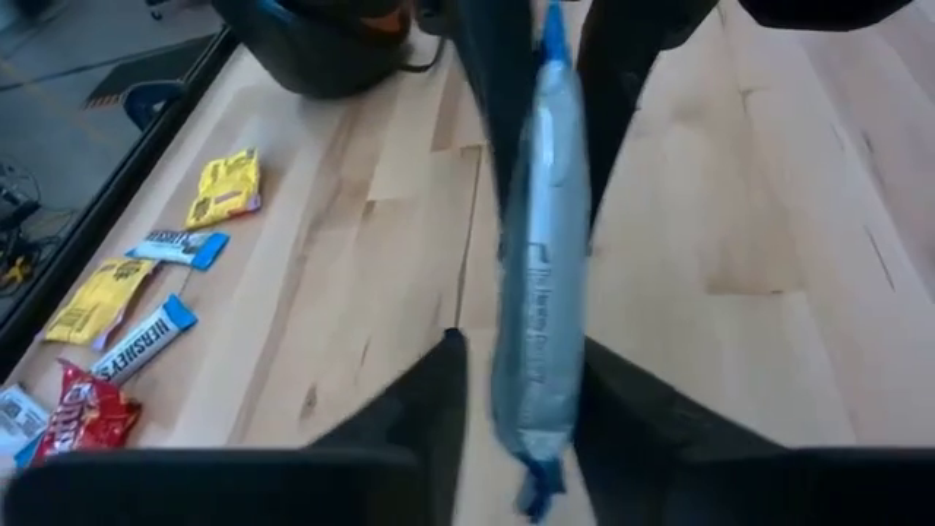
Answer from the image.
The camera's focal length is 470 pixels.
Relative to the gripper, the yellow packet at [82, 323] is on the left.
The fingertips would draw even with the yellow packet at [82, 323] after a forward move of twenty-two centimetres.
